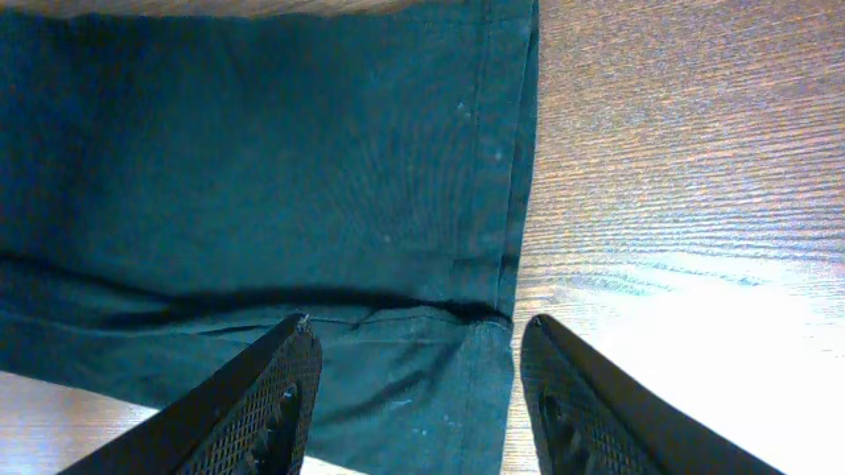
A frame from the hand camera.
Going 7 centimeters along the direction the fingers point: short of the black fabric at pixel x=266, y=169 still? -> yes
For alignment with the black fabric at pixel x=266, y=169, how should the TCP move sideways and vertically in the tool frame, in centimetres? Reply in plain English. -> 9 centimeters left and 0 centimeters up, roughly.
